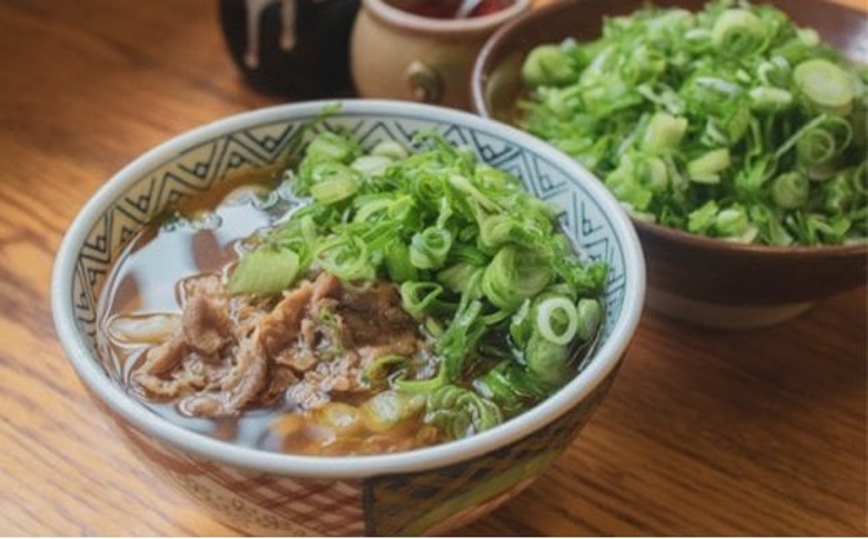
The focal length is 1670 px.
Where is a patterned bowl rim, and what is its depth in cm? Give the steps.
Pixel: (338, 464)
Endpoints: (52, 309), (643, 299)
Span in pixels = sqrt((643 - 52)^2 + (309 - 299)^2) = 591 px
Real span ≈ 14.8 cm
Distance = focal length * real span / span in pixels = 1670 * 14.8 / 591 = 41.8 cm
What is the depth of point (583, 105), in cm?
57.1
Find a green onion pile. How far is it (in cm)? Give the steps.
Pixel: (439, 269)
Endpoints: (289, 169), (576, 362)
Span in pixels = sqrt((576 - 289)^2 + (362 - 169)^2) = 346 px
Real span ≈ 9.6 cm
Distance = focal length * real span / span in pixels = 1670 * 9.6 / 346 = 46.3 cm
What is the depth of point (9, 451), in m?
0.492
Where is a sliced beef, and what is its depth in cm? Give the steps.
Pixel: (274, 346)
Endpoints: (134, 372), (414, 322)
Span in pixels = sqrt((414 - 134)^2 + (372 - 322)^2) = 284 px
Real span ≈ 7.8 cm
Distance = focal length * real span / span in pixels = 1670 * 7.8 / 284 = 45.9 cm
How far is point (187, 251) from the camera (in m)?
0.504
